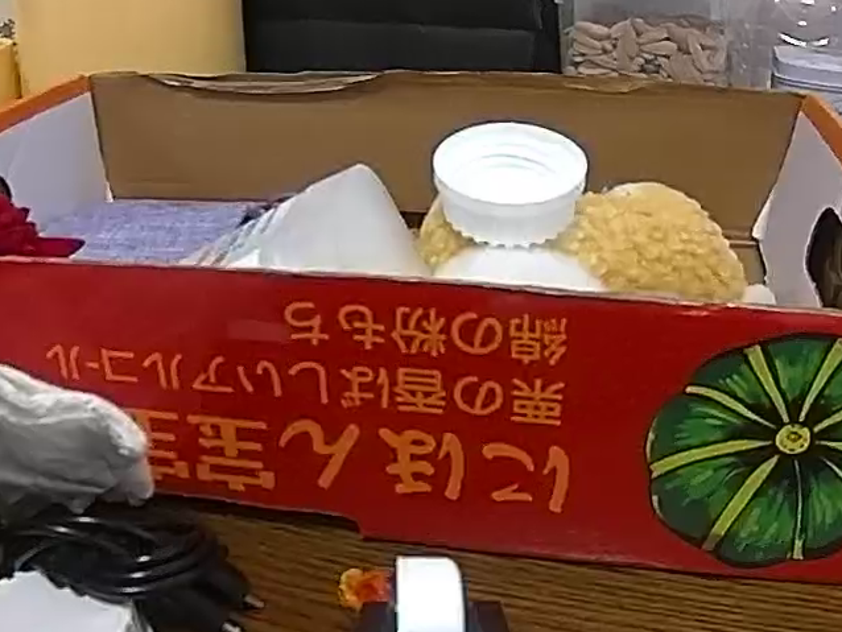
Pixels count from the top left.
Which of the white cloth at (64, 443) or the small white cap at (510, 181) is the shorter distance from the camera?
Answer:
the white cloth
Is the small white cap at (510, 181) small enough across to fit a 8.6 centimeters opening? (Y/N)
Answer:
Y
